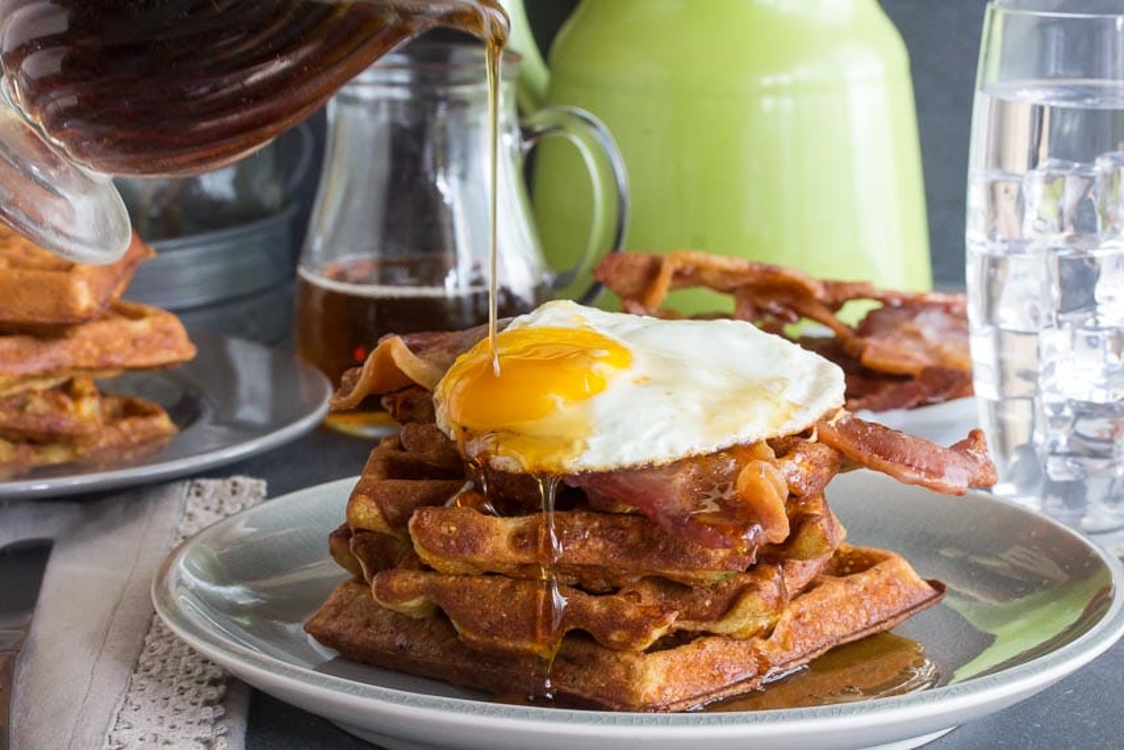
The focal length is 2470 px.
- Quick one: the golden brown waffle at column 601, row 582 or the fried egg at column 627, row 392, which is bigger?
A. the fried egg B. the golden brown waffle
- B. the golden brown waffle
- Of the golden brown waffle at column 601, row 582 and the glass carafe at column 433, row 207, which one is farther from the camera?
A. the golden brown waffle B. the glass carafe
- B. the glass carafe
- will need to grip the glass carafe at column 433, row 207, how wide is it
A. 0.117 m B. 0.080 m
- A. 0.117 m
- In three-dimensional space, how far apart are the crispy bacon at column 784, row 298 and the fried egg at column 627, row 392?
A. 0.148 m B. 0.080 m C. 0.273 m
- C. 0.273 m
